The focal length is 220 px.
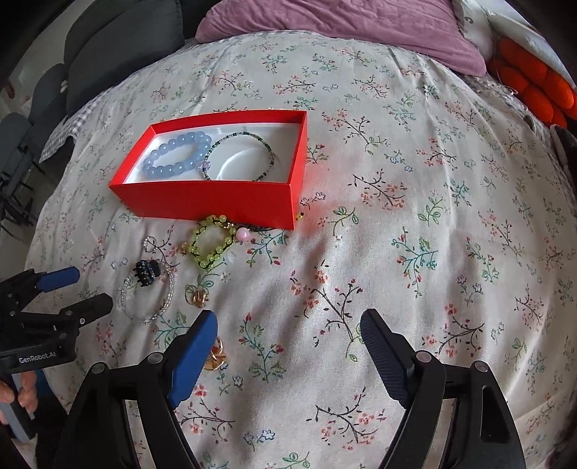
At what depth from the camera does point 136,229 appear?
0.198 meters

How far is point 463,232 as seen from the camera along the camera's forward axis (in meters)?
0.169

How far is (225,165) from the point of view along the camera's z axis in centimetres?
17.6

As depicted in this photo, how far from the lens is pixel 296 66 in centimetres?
25.8

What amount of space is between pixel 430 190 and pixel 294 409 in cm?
22.6

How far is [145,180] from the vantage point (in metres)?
0.172

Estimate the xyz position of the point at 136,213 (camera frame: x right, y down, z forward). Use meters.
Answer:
(-0.167, -0.044, 0.199)

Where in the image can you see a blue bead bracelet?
[177,154]

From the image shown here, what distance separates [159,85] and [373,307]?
1.689 ft

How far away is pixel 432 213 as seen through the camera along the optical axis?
0.176 meters

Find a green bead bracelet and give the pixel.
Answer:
(211, 245)

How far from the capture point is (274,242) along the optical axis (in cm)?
18.1

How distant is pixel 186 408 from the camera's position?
5.20 inches

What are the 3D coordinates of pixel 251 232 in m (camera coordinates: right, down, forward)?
(-0.032, -0.018, 0.186)

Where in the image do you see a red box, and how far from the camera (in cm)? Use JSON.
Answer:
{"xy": [209, 200], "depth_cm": 16.1}

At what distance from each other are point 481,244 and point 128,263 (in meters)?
0.358

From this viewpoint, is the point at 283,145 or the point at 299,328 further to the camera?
the point at 283,145

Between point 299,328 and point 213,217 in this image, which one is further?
point 213,217

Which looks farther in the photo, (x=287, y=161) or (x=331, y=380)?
(x=287, y=161)

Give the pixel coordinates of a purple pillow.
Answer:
(343, 28)

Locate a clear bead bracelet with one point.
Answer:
(148, 295)

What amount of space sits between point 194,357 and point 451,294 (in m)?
0.193

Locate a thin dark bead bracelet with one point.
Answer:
[239,156]
